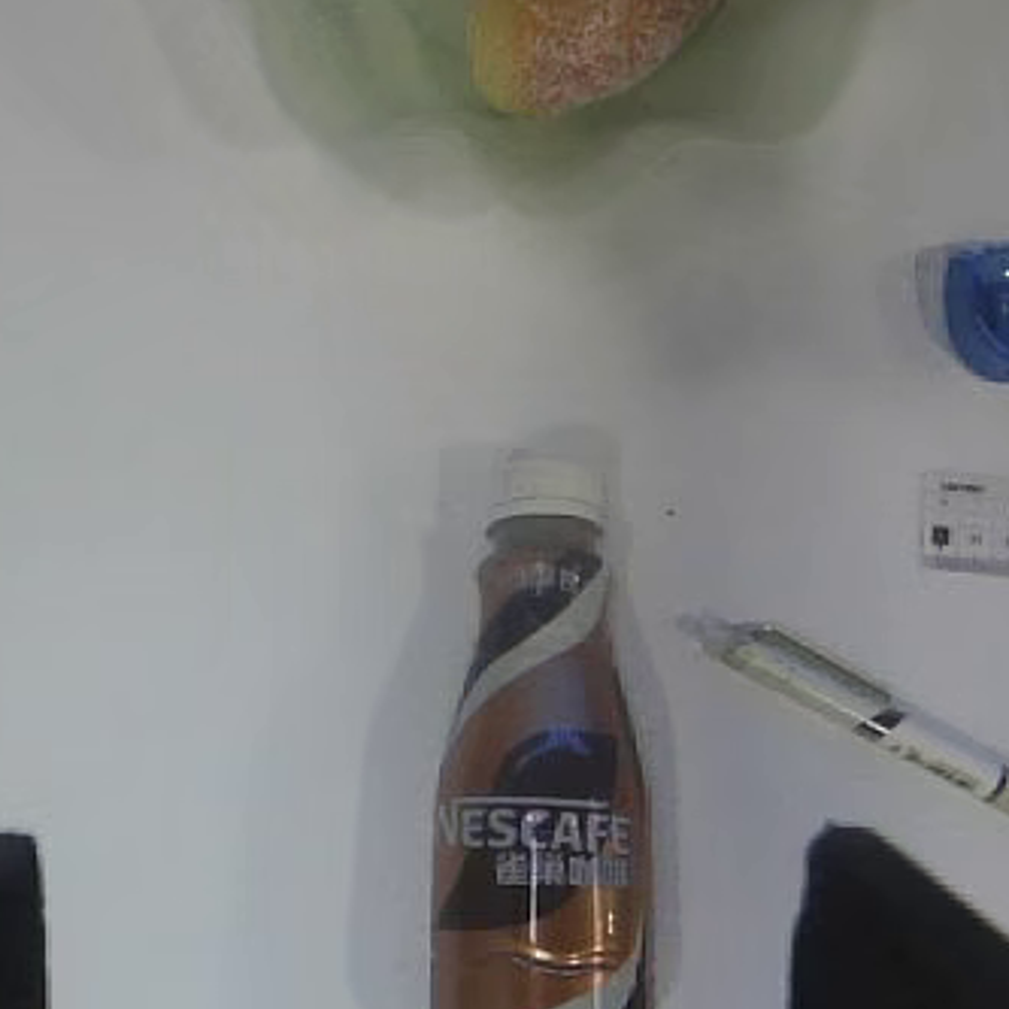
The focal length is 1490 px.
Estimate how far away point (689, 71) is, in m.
0.466
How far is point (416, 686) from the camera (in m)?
0.435
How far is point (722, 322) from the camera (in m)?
0.456
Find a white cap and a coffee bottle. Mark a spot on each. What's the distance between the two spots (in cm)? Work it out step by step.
White cap: pixel (534, 486), depth ≈ 41.1 cm
Coffee bottle: pixel (543, 849), depth ≈ 37.1 cm
Gap in the image plane ≈ 9.2 cm
Depth gap = 41.1 - 37.1 = 4.0 cm
Distance = sqrt(gap in the image plane^2 + depth gap^2) = sqrt(9.2^2 + 4.0^2) = 10.0 cm
